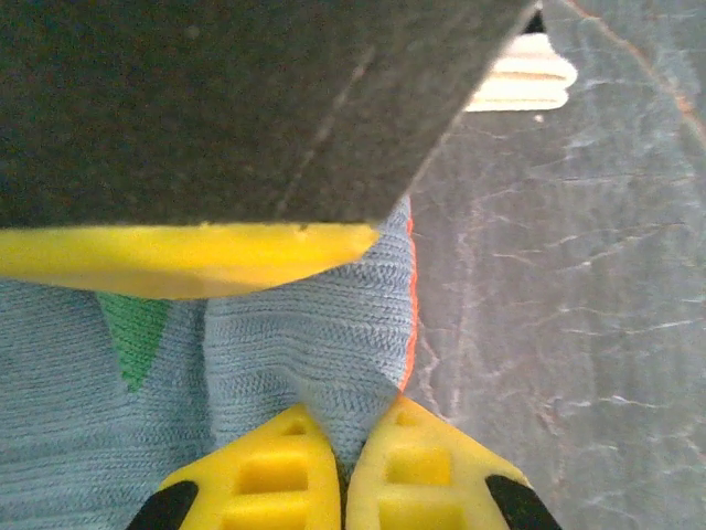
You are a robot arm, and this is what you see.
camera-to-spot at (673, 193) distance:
16 cm
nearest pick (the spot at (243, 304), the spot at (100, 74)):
the spot at (100, 74)
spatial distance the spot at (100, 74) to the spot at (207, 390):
9 cm
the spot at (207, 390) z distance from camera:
10 cm
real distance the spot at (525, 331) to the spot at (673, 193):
8 cm
